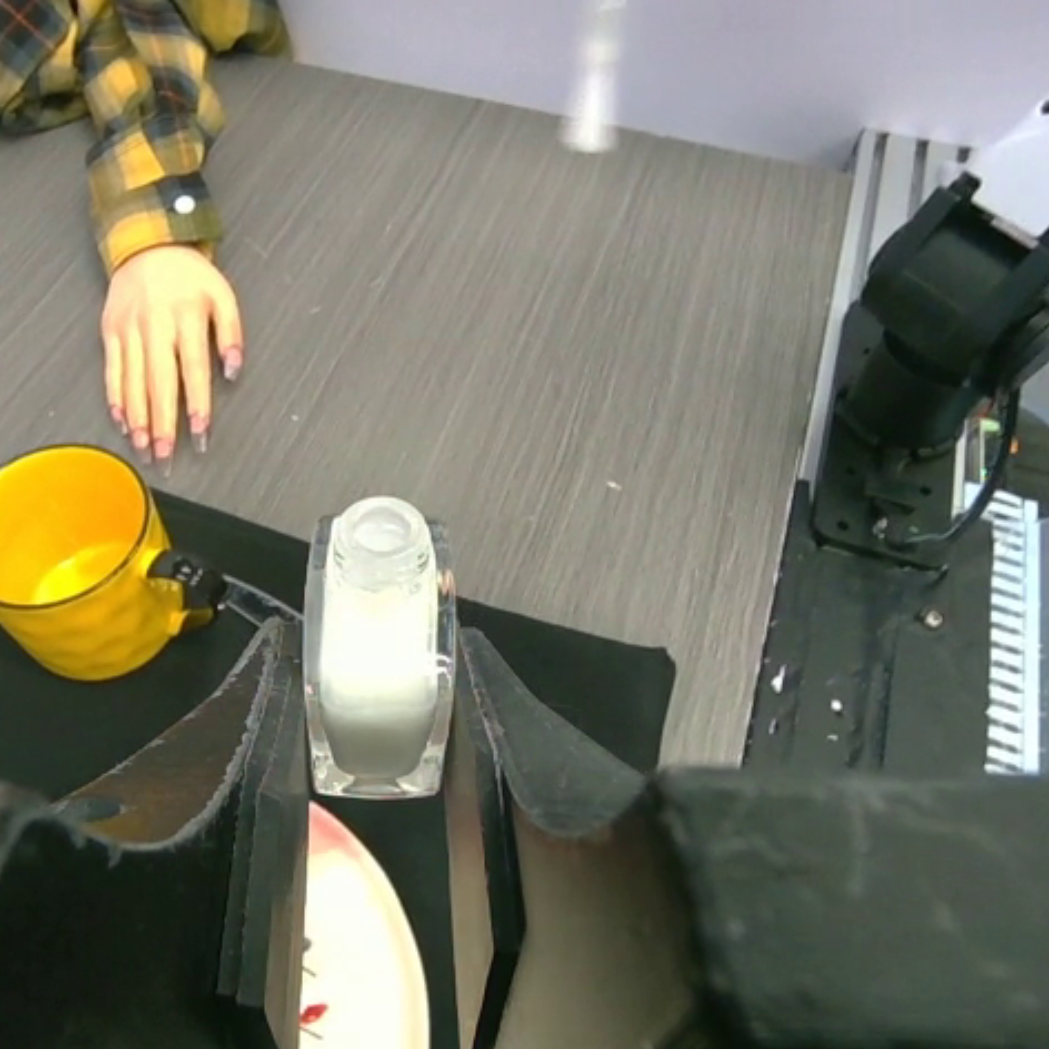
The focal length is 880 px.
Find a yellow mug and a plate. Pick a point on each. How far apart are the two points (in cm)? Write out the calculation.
Yellow mug: pixel (63, 554), depth ≈ 45.4 cm
Plate: pixel (363, 976), depth ≈ 34.8 cm
Offset across the image ≈ 23.2 cm
Depth offset = 45.4 − 34.8 = 10.6 cm
Distance = √(offset across the image² + depth offset²) = √(23.2² + 10.6²) = 25.5 cm
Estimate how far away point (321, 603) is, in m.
0.118
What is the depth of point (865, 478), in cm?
48.1
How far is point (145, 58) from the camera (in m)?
0.655
